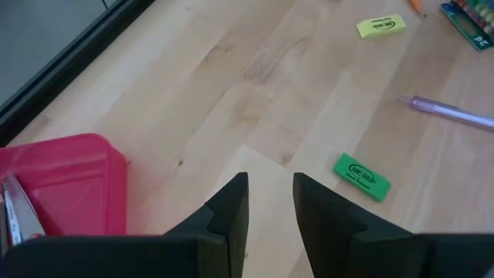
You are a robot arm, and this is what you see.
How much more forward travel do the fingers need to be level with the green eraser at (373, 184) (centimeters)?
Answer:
about 9.2 cm
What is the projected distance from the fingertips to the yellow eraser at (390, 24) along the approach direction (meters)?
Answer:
about 0.210 m
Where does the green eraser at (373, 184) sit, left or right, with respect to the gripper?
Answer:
right
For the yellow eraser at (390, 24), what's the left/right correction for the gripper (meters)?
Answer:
right: 0.148 m
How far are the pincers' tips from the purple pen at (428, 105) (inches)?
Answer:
about 8.5 in
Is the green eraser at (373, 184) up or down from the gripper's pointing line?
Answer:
down
